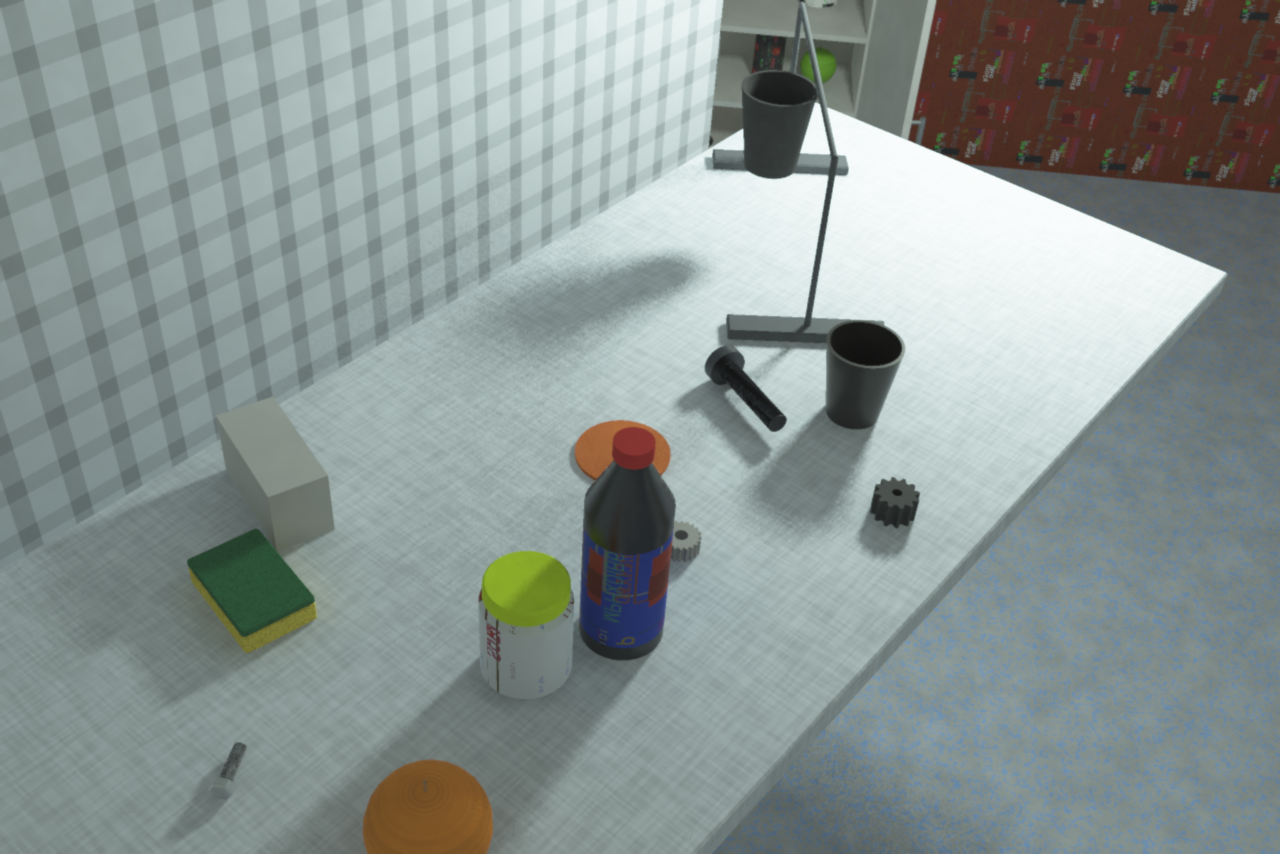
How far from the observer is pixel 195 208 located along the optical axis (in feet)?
4.209

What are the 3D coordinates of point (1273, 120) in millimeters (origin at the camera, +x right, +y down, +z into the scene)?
(1534, -742, 3383)

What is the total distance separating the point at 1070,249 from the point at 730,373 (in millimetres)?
486

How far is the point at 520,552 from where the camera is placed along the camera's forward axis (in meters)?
1.024

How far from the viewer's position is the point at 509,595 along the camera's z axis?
992mm

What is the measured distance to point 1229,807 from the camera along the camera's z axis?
210.8 cm

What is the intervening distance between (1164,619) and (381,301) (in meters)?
1.527

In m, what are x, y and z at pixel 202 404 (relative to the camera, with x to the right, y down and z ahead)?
(-0.440, -0.023, 1.405)

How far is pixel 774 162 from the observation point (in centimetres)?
143.5

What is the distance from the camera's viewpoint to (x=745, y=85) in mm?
1422

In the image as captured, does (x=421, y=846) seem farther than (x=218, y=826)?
No

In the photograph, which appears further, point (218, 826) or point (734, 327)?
point (734, 327)

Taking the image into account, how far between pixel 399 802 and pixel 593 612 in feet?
0.750

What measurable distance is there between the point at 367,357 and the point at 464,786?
553mm

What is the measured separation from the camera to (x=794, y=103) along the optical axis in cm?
145.2

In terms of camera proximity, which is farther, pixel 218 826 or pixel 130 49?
pixel 130 49

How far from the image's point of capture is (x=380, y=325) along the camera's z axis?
156.8 cm
